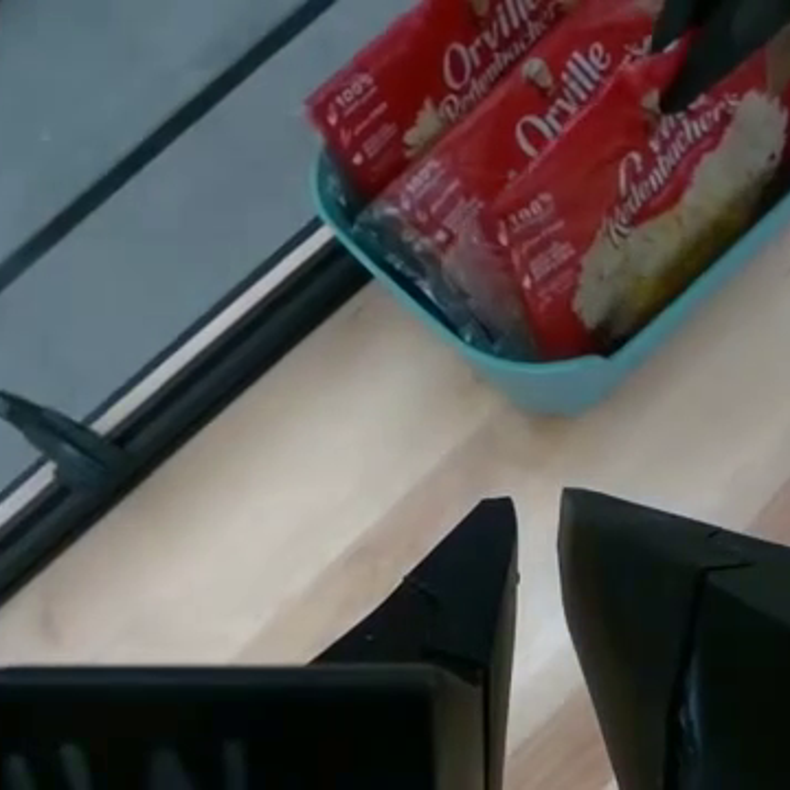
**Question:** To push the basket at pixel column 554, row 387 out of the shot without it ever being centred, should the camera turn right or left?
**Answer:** left

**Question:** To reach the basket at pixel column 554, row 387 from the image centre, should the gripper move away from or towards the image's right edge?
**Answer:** towards

